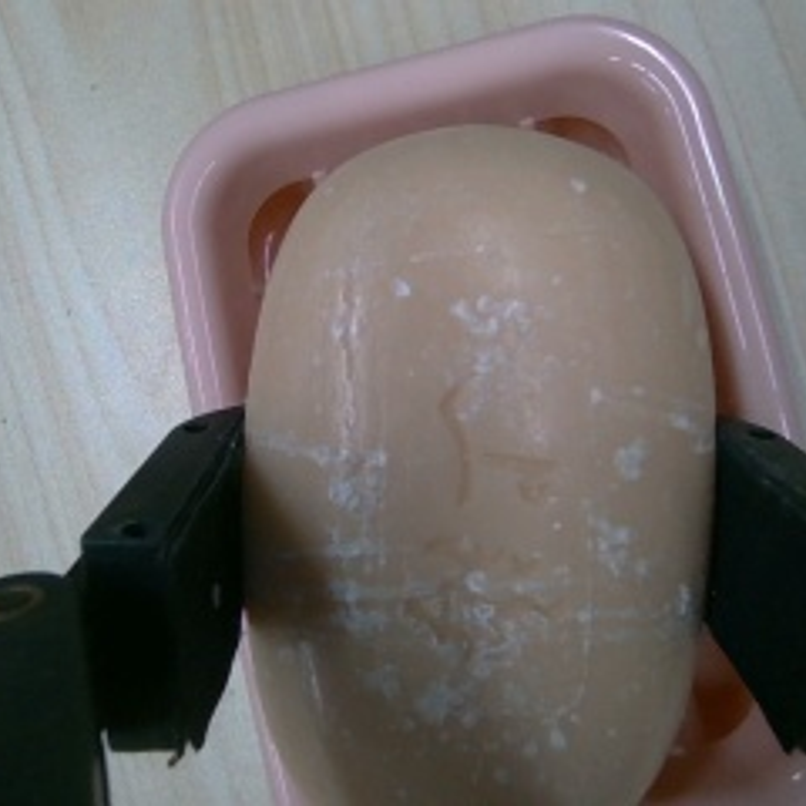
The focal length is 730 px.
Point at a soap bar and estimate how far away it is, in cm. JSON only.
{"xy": [478, 465], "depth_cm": 6.9}
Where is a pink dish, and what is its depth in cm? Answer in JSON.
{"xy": [575, 75], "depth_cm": 10.7}
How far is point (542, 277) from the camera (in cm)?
7.2
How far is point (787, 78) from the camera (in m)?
0.135
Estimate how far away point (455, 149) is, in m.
0.080
